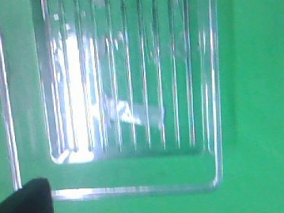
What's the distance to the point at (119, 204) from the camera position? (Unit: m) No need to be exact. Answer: It's roughly 0.32 m from the lens.
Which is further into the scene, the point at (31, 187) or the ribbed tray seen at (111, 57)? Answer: Looks like the ribbed tray seen at (111, 57).
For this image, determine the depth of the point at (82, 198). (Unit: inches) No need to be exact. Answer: Looks like 13 in.
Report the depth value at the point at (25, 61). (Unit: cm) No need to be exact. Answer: The depth is 30 cm.
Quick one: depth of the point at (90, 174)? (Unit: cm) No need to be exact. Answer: Roughly 32 cm from the viewpoint.
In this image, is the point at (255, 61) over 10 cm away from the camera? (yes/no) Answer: Yes.
